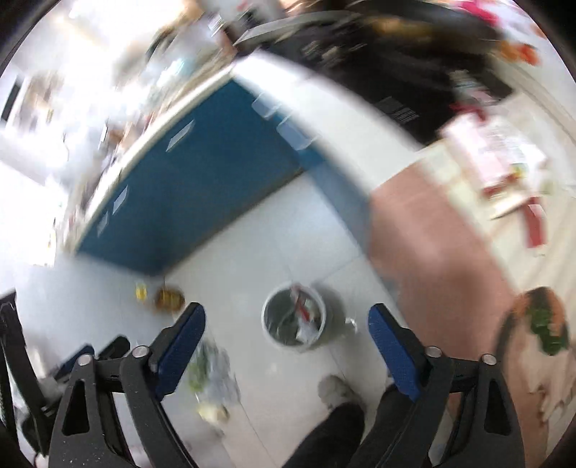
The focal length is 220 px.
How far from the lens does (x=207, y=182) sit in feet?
3.259

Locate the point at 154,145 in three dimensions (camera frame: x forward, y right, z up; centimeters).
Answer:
(70.1, -52.4, 39.1)

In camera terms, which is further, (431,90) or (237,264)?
(237,264)

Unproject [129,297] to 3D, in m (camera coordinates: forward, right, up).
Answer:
(1.089, -0.970, -0.323)

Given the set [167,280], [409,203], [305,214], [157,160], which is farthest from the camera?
[167,280]

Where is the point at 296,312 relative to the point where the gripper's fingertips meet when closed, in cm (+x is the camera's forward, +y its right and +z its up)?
(78.4, 3.5, -25.2)

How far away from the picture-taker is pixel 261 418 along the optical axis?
0.895 m

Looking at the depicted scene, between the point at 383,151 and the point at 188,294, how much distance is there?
4.582ft

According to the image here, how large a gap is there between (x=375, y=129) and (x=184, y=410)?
143.6 centimetres

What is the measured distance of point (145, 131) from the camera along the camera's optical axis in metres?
0.718

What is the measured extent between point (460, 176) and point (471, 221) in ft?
0.208

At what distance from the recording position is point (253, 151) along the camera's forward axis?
38.11 inches

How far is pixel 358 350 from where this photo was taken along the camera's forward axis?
864mm

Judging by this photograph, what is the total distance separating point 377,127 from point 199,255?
1.340 meters

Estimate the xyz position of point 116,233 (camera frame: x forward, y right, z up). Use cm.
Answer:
(92.2, -90.6, 5.7)

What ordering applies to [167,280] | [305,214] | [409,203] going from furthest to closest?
[167,280]
[305,214]
[409,203]

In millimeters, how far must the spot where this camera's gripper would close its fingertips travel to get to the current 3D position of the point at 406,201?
201

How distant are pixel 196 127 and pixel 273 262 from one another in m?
0.754

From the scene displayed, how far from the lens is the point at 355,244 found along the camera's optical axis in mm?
1016

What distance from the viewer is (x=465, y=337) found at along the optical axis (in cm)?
19.3

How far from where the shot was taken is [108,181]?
2.350 ft

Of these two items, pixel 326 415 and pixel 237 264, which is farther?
pixel 237 264

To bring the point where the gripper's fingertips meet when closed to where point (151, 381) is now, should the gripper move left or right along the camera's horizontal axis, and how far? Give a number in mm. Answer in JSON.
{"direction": "left", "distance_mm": 51}

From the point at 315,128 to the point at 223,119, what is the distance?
0.607 m

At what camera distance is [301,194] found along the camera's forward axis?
1.225 metres

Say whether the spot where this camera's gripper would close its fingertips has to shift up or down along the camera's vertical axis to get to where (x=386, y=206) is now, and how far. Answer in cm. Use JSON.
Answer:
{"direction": "up", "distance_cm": 8.5}

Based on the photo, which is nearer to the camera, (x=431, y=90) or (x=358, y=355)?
(x=431, y=90)
